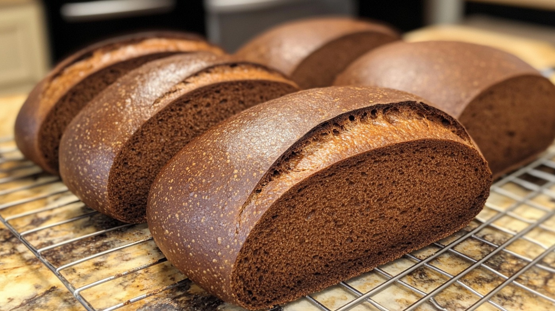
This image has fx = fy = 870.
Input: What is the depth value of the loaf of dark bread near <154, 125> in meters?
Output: 0.693 m.
